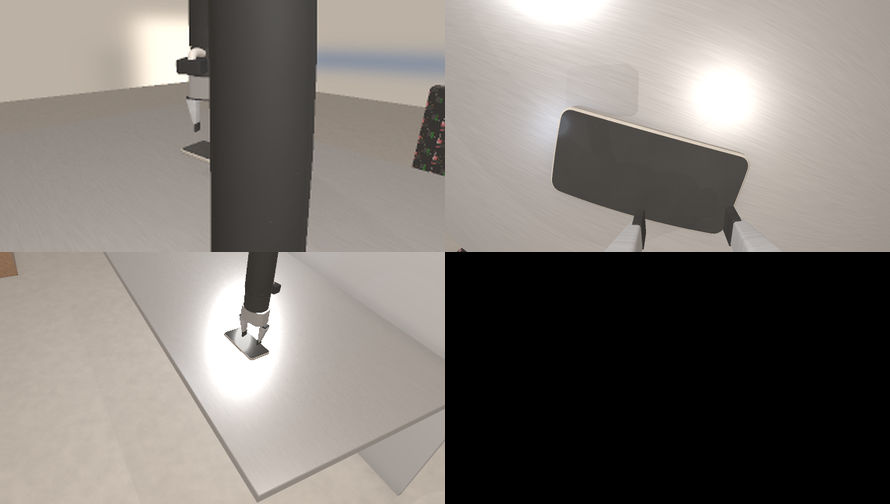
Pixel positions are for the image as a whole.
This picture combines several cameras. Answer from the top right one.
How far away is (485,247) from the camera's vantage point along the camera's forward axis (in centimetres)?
19.7

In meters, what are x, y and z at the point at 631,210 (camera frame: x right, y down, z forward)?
(-0.030, 0.069, 0.173)

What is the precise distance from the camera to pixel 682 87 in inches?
6.59

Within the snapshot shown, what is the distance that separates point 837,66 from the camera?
6.35 inches

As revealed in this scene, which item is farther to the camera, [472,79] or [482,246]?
[482,246]

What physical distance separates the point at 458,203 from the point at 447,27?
0.719ft

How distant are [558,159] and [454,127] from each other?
155 mm

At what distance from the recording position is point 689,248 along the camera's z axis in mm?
186

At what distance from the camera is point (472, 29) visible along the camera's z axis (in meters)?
0.16

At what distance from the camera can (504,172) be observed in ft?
0.59

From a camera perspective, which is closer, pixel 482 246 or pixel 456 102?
pixel 456 102

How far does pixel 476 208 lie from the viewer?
0.19m

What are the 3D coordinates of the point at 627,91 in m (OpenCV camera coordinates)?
(-0.030, -0.026, 0.169)

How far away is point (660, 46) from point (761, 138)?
4.24 inches

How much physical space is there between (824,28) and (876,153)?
0.478 ft

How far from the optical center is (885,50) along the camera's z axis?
0.511ft
